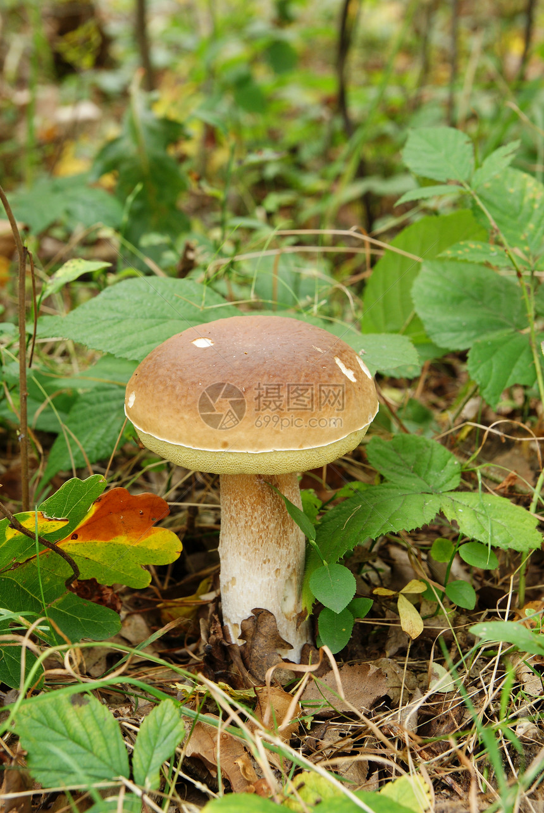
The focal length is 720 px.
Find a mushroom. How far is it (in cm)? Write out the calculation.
Location: (255, 442)
Opposite edges: (242, 318), (281, 655)
Span in the image = sqrt((281 - 242)^2 + (655 - 318)^2) = 339 px
True span ≈ 13.7 cm
Distance from the camera = focal length * true span / span in the image = 720 * 13.7 / 339 = 29.1 cm
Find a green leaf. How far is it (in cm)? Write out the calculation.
Location: (137, 316)
Opposite edges: (40, 333), (224, 299)
Span in the image = sqrt((224 - 40)^2 + (333 - 299)^2) = 187 px
True span ≈ 9.5 cm
Distance from the camera = focal length * true span / span in the image = 720 * 9.5 / 187 = 36.6 cm
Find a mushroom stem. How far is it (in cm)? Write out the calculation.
Location: (261, 555)
Opposite edges: (251, 474), (281, 655)
Span in the image = sqrt((281 - 251)^2 + (655 - 474)^2) = 183 px
True span ≈ 8.4 cm
Distance from the camera = focal length * true span / span in the image = 720 * 8.4 / 183 = 33.0 cm
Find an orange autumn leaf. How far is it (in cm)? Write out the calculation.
Location: (121, 538)
Opposite edges: (50, 561), (171, 532)
Span in the image = sqrt((171 - 50)^2 + (561 - 532)^2) = 124 px
True span ≈ 5.4 cm
Distance from the camera = focal length * true span / span in the image = 720 * 5.4 / 124 = 31.4 cm
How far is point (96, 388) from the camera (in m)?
0.399
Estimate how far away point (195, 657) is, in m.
0.333
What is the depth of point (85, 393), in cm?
40.1
